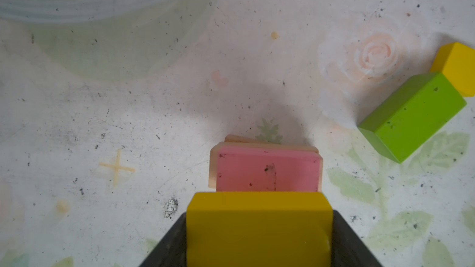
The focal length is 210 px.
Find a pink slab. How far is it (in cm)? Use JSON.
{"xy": [250, 168], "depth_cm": 12.1}
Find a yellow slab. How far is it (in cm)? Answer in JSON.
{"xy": [258, 235], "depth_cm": 8.3}
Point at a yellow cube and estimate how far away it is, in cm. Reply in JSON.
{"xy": [460, 62], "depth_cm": 15.3}
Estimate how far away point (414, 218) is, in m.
0.175
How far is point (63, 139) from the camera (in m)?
0.187
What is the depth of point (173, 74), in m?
0.180
